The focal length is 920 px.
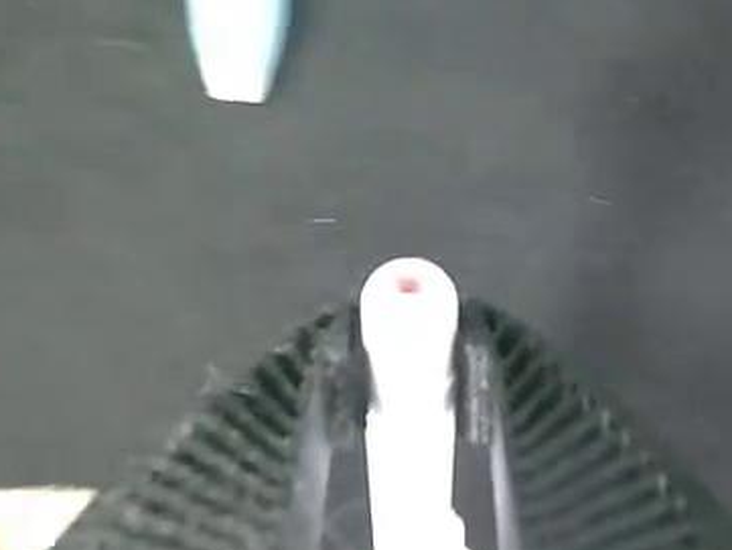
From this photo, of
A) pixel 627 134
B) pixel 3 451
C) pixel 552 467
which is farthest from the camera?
pixel 3 451

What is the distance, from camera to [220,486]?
9.8 centimetres

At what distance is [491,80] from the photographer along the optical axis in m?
0.171

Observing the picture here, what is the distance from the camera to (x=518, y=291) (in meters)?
0.191

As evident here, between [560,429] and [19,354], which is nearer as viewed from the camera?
[560,429]

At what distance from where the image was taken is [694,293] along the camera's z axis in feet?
0.614

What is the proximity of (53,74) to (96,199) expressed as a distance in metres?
0.026

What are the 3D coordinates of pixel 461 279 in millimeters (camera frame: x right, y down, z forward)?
(20, 1, 191)

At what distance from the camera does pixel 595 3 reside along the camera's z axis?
0.161 m

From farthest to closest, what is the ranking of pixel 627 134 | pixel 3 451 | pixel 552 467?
pixel 3 451 → pixel 627 134 → pixel 552 467

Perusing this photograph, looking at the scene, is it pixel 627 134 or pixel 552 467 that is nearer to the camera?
pixel 552 467

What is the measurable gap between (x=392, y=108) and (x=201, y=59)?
0.118 feet

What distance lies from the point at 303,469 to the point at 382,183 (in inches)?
3.55

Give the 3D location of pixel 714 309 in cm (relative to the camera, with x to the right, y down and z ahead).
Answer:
(7.3, 0.7, 18.9)

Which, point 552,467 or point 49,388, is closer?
point 552,467

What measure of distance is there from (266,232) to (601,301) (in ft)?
0.233

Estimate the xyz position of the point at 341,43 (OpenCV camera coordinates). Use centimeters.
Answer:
(-0.5, -4.3, 17.1)

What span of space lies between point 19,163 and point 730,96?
138 mm

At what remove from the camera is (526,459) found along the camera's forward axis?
0.331 feet

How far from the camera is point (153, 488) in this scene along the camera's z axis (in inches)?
3.84

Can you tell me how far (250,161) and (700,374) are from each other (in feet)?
0.348

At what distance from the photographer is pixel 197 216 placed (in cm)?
19.1

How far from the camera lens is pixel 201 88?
17.8 cm
